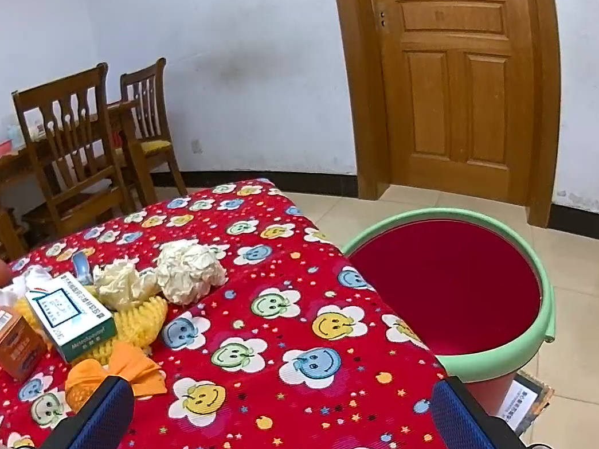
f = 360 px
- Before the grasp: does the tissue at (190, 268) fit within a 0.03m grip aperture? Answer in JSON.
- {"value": false}
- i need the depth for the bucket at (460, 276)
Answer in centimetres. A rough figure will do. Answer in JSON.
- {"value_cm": 43}
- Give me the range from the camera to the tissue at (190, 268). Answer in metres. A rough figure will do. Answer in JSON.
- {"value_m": 0.28}
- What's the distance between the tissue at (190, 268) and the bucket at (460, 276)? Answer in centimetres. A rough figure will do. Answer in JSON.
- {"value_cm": 34}
